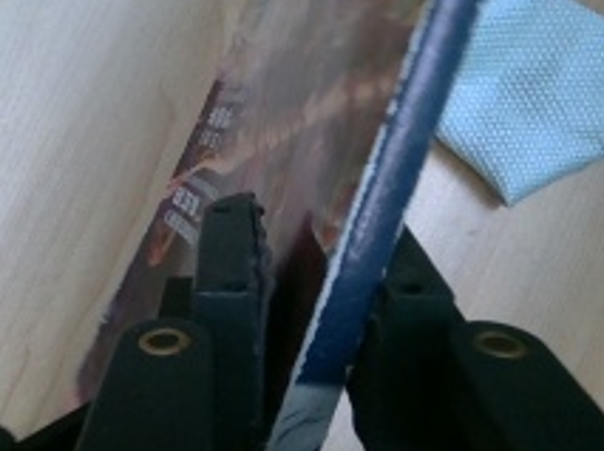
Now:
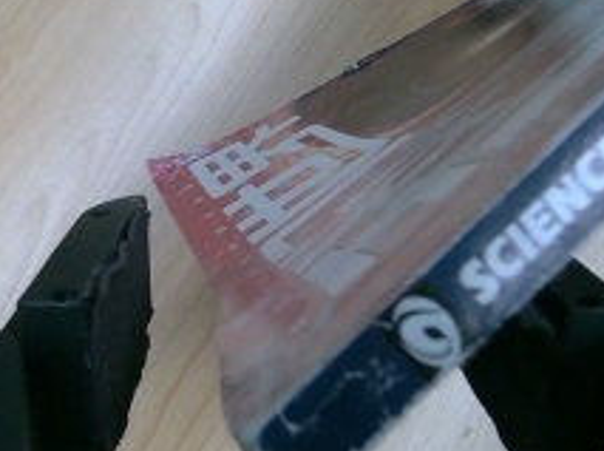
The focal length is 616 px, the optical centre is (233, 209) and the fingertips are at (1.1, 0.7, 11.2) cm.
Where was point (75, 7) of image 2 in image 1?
out of view
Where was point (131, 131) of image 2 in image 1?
out of view
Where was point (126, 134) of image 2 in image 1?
out of view
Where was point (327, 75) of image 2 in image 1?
[110, 86]
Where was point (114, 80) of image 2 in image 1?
out of view
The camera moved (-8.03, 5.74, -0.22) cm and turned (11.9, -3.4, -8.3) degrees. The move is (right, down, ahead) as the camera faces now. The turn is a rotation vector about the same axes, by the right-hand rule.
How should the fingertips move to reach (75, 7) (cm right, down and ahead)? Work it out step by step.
Same point in image 1: out of view, so can't triangulate
Depth by eye ≈ 29.4 cm
Right of the camera = (x - centre x) × depth / focal length = (75 - 233) × 29.4 / 616 = -7.5 cm
Down from the camera = (y - centre y) × depth / focal length = (7 - 209) × 29.4 / 616 = -9.6 cm
Offset = (right, down, depth) - fingertips = (-7.5, -9.6, 29.4) - (1.1, 0.7, 11.2) = (-8.6, -10.3, 18.2) cm
Is that point where the fingertips would close? no
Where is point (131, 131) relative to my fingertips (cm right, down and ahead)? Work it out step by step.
Same point in image 1: out of view, so can't triangulate
Depth by eye ≈ 28.2 cm
Right of the camera = (x - centre x) × depth / focal length = (131 - 233) × 28.2 / 616 = -4.7 cm
Down from the camera = (y - centre y) × depth / focal length = (131 - 209) × 28.2 / 616 = -3.6 cm
Offset = (right, down, depth) - fingertips = (-4.7, -3.6, 28.2) - (1.1, 0.7, 11.2) = (-5.8, -4.3, 17.0) cm
Is that point where the fingertips would close? no
